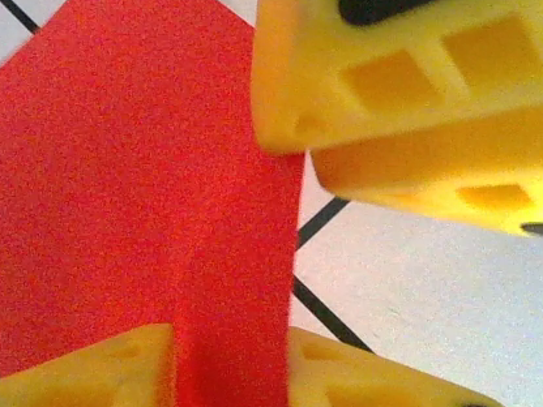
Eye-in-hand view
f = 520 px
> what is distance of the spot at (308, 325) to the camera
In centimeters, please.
13 centimeters
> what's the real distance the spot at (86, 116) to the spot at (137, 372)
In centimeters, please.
11 centimeters
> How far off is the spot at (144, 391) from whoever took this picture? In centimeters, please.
7 centimeters
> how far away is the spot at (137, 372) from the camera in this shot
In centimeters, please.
7 centimeters
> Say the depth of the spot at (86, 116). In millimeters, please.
159 millimeters
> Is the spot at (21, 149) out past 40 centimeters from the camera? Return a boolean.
false
